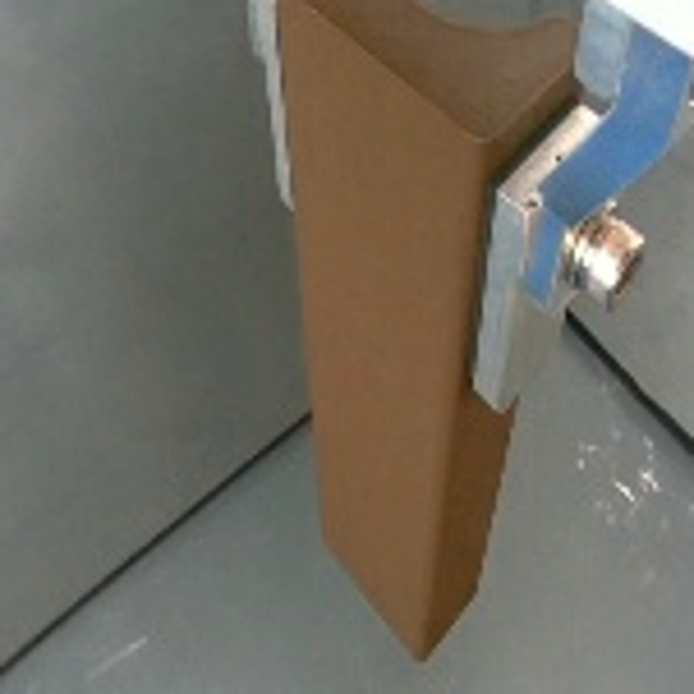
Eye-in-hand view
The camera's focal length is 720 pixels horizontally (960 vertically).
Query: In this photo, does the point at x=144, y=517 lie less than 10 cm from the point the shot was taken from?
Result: nope
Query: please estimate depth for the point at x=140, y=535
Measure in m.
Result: 0.347 m
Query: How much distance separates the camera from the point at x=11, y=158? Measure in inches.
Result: 12.5 in
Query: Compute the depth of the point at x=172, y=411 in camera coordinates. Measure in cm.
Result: 35.3 cm
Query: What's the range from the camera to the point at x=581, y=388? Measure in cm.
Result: 40.4 cm
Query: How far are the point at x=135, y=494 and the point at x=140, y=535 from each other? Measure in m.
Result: 0.016 m
